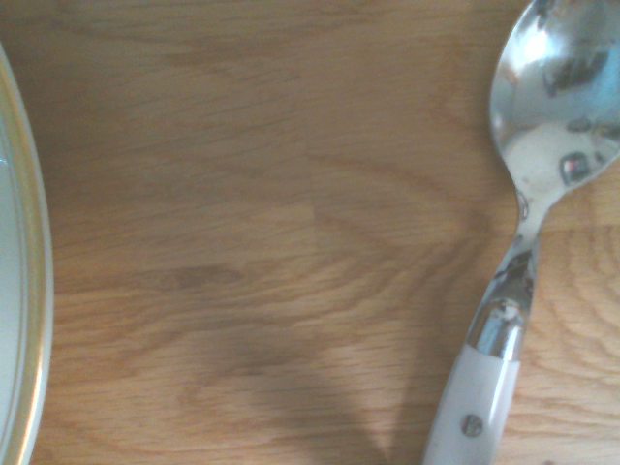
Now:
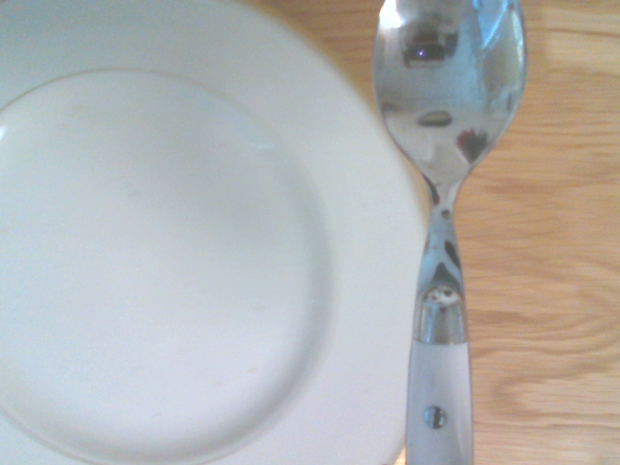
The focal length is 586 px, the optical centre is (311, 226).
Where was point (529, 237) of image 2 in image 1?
[241, 137]
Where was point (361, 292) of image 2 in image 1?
out of view
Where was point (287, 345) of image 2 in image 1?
out of view
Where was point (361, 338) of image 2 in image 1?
out of view
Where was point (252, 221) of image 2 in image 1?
out of view
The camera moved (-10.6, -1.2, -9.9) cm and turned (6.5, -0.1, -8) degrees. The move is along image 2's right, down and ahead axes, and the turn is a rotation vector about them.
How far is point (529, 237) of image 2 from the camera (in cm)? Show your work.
Match in image 1: (241, 137)
Lens distortion: small
Without the rotation = (241, 137) rotated by (-6.5, 0.1, 8) degrees = (251, 195)
Disparity in x = 251 - 529 = -278 px
Pixels from centre = 251 - 311 = -60 px
Depth = (focal length * move right - pixels from centre * move ahead) / disparity = (586 * (-10.6) - (-60) * (-9.9)) / (-278) = (-6211.6 - 594) / (-278) = -6805.6 / (-278) = 24.5 cm
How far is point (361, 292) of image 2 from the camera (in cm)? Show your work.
Match in image 1: out of view, so can't triangulate
Estimated depth ≈ 24.2 cm
